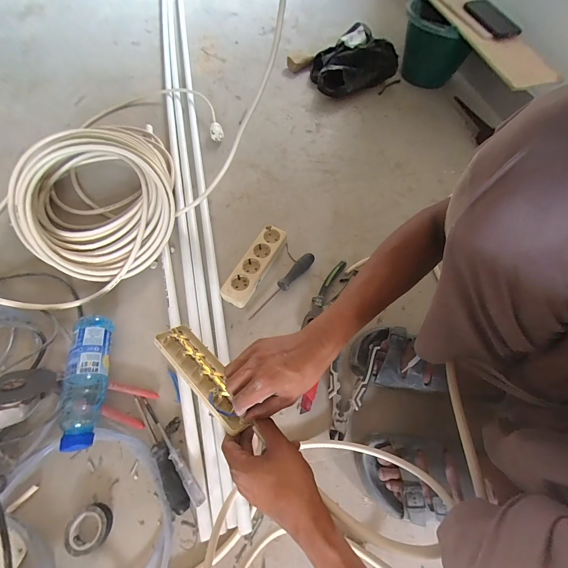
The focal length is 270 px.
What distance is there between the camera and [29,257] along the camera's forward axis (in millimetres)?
591

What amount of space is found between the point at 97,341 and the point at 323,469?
444 mm

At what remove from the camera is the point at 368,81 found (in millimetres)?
890

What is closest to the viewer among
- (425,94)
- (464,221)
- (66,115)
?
(464,221)

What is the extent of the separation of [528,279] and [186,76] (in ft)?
3.439

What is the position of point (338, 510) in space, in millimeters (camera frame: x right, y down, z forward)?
(57, 235, 283)

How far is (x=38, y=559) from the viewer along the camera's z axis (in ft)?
1.275

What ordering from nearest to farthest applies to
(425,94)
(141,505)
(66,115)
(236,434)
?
(236,434) < (141,505) < (66,115) < (425,94)

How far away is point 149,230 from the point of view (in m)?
0.569

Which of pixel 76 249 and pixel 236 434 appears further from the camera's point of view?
pixel 76 249

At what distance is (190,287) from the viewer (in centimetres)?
58.2

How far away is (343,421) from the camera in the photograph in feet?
1.546

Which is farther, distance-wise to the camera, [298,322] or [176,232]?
[176,232]

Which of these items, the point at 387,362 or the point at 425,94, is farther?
the point at 425,94

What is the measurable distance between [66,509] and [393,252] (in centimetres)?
62.0

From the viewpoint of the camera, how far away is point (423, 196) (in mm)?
751

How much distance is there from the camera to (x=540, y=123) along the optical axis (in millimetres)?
141

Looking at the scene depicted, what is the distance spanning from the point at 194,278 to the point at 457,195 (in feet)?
1.681

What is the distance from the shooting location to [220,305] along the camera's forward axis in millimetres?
554

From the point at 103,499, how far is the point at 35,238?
481 mm

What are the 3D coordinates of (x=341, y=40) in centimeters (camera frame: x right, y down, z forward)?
(19.1, -80.3, 90.1)

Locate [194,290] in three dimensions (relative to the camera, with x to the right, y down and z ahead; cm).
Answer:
(-19.0, 1.3, 58.1)

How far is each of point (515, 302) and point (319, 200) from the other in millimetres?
578
